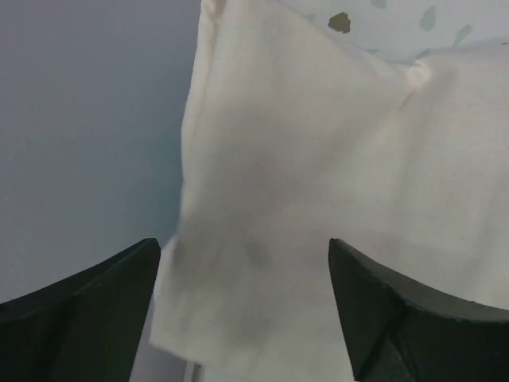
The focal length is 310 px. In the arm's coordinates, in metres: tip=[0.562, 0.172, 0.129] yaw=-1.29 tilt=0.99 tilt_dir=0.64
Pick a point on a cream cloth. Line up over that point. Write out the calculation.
Cream cloth: at (316, 141)
Going straight down, the gripper lands at: (294, 235)
Offset right in the picture ≈ 0.017 m
Offset up in the picture ≈ 0.061 m
Picture right, in the arm's axes = (cos(yaw), sin(yaw)) = (cos(-1.29), sin(-1.29)) = (0.277, -0.961)
Picture up, in the arm's axes = (-sin(yaw), cos(yaw)) = (0.961, 0.277)
Move = offset right · picture right + offset up · picture up = 0.017 · (0.277, -0.961) + 0.061 · (0.961, 0.277) = (0.063, 0.001) m
Goal = tip + move = (0.562, 0.172) + (0.063, 0.001) = (0.625, 0.173) m
Distance to move = √(0.063² + 0.001²) = 0.063 m
Lined up before the move (within 0.02 m)? 0.063 ≥ 0.02, so no
